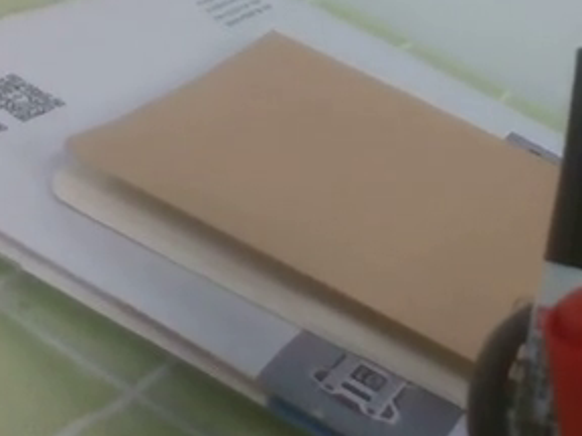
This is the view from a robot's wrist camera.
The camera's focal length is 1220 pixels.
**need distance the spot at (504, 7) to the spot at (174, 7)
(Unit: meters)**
0.147 m

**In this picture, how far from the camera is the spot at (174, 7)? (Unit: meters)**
0.437 m

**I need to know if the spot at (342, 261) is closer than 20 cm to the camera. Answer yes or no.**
no

